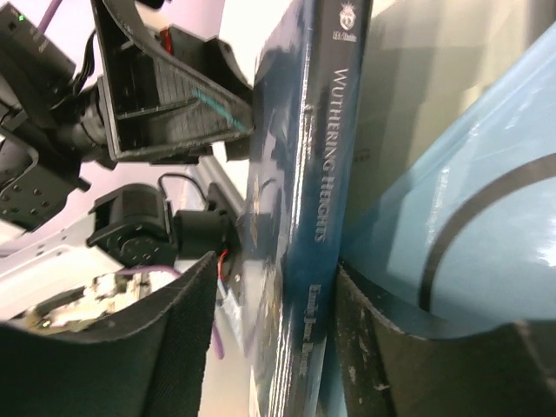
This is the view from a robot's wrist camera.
quick check: the point at 314,214 or the point at 501,148 closer to cam? point at 501,148
quick check: the point at 241,14 or the point at 239,122 closer to cam? point at 239,122
quick check: the point at 260,261 or the point at 468,228 closer to cam? point at 468,228
Please report the distance between the lens and the point at 481,193. (in mm) Digits only. 91
